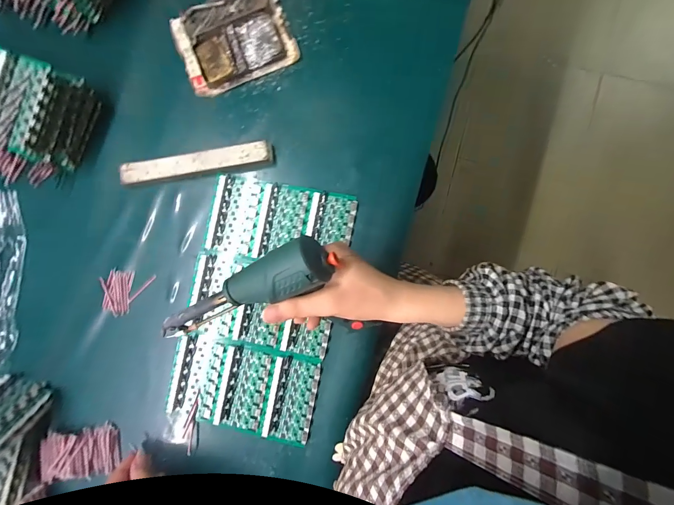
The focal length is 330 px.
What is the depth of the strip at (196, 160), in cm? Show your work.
Edges: (119, 176), (273, 150)
Real size: about 20.4 cm
Apparent size = sqrt((273 - 119)^2 + (176 - 150)^2) = 156 px
Depth = focal length * real size / apparent size = 330 * 20.4 / 156 = 43.2 cm
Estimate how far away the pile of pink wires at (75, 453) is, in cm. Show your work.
Edges: (39, 459), (120, 447)
Real size: about 10.6 cm
Apparent size = sqrt((120 - 39)^2 + (459 - 447)^2) = 82 px
Depth = focal length * real size / apparent size = 330 * 10.6 / 82 = 42.7 cm
